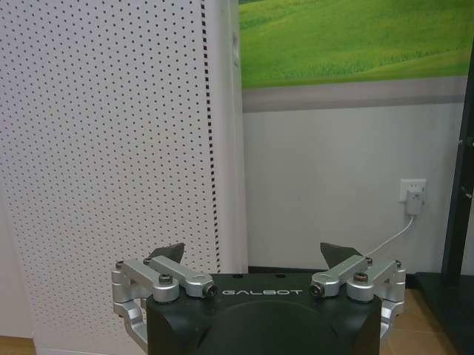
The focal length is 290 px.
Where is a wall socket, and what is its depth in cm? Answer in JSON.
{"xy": [415, 185], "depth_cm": 100.7}
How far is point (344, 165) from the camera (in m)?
1.04
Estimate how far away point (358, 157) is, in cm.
102.6
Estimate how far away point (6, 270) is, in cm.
78.3
